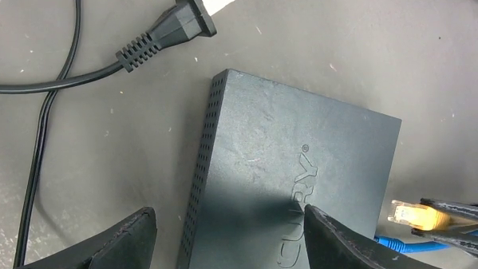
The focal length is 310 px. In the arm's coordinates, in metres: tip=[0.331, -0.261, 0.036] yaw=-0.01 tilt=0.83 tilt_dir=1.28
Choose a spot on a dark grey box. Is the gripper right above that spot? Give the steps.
Dark grey box: at (280, 145)
Spot straight below the gripper: (228, 214)
Gap right in the image ≈ 0.023 m
Gap up in the image ≈ 0.032 m
Image right, in the arm's axes = (cos(yaw), sin(yaw)) = (cos(-0.01), sin(-0.01)) = (1.000, -0.010)
Image up, in the arm's axes = (-sin(yaw), cos(yaw)) = (0.010, 1.000)
Move = gap right × image right + gap up × image up = 0.023 × (1.000, -0.010) + 0.032 × (0.010, 1.000) = (0.023, 0.032) m
Target = tip + move = (0.331, -0.261) + (0.023, 0.032) = (0.354, -0.229) m
Distance to move = √(0.023² + 0.032²) = 0.039 m
Lined up (within 0.02 m)? 0.039 ≥ 0.02, so no
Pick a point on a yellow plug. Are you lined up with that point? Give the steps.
Yellow plug: at (420, 217)
Spot straight below the gripper: (228, 214)
Gap right in the image ≈ 0.107 m
Gap up in the image ≈ -0.007 m
Image right, in the arm's axes = (cos(yaw), sin(yaw)) = (cos(-0.01), sin(-0.01)) = (1.000, -0.010)
Image up, in the arm's axes = (-sin(yaw), cos(yaw)) = (0.010, 1.000)
Move = gap right × image right + gap up × image up = 0.107 × (1.000, -0.010) + (-0.007) × (0.010, 1.000) = (0.107, -0.008) m
Target = tip + move = (0.331, -0.261) + (0.107, -0.008) = (0.438, -0.269) m
Distance to move = √(0.107² + (-0.008)²) = 0.107 m
Lined up (within 0.02 m)? 0.107 ≥ 0.02, so no
